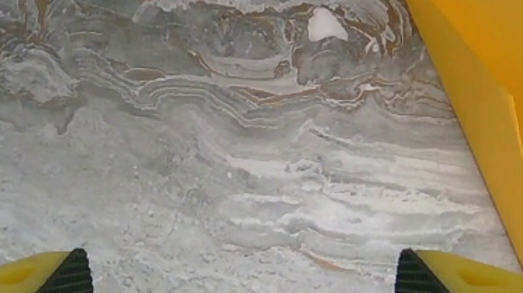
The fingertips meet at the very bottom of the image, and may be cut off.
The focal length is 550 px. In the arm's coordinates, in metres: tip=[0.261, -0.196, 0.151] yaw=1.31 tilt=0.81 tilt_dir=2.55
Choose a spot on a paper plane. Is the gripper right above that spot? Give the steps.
Paper plane: pixel (484, 13)
Going straight down, the gripper lands at: (134, 263)
Error right in the image: about 0.154 m
Error up in the image: about 0.112 m
Image right, in the arm's axes = (cos(yaw), sin(yaw)) = (cos(1.31), sin(1.31)) = (0.258, 0.966)
Image up, in the arm's axes = (-sin(yaw), cos(yaw)) = (-0.966, 0.258)
Move = error right * image right + error up * image up = 0.154 * (0.258, 0.966) + 0.112 * (-0.966, 0.258) = (-0.068, 0.178) m
Target = tip + move = (0.261, -0.196) + (-0.068, 0.178) = (0.193, -0.018) m
Distance to move = sqrt((-0.068)^2 + 0.178^2) = 0.191 m
Lined up (within 0.02 m)? 0.191 >= 0.02, so no
